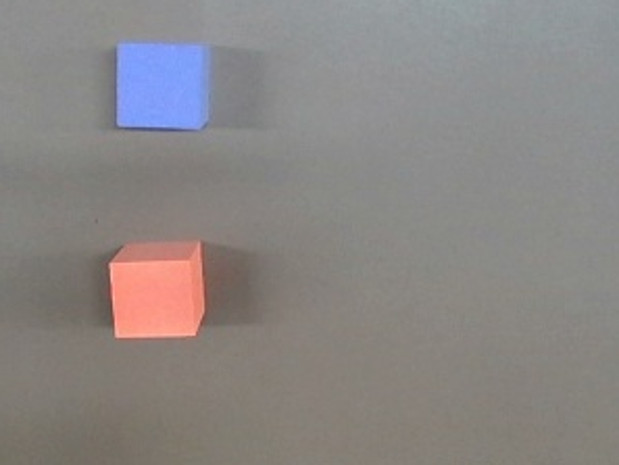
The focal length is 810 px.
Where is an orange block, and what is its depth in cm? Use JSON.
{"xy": [155, 274], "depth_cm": 60.9}
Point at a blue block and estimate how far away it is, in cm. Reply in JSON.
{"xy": [161, 76], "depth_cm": 57.7}
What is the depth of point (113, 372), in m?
0.693
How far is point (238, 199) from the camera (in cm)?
65.6
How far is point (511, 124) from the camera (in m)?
0.632
